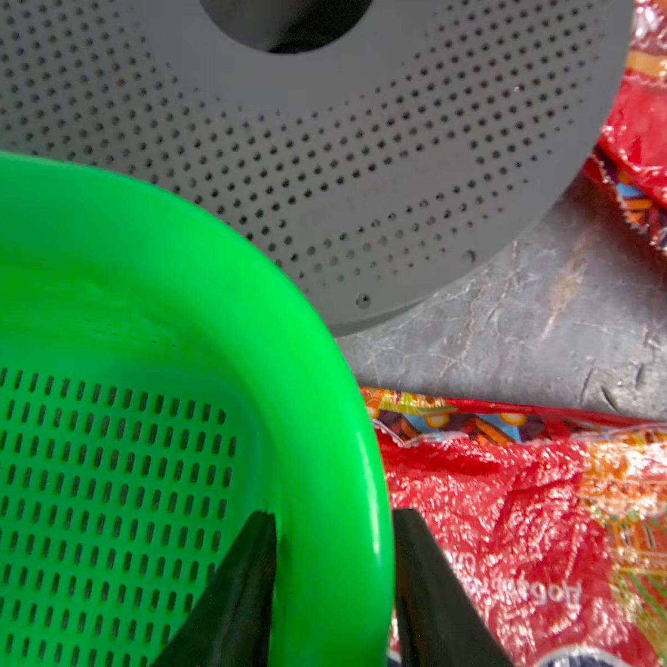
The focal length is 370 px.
Fingertips to the grey spool, what's the distance? Answer in cm.
10.0cm
how much do we translate the arm in the plane normal to the approach direction to target the green basket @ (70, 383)
Answer in cm.
left 9.2cm, up 1.1cm
How far to go forward till I'm level with the green basket? Answer in cm.
4.7cm
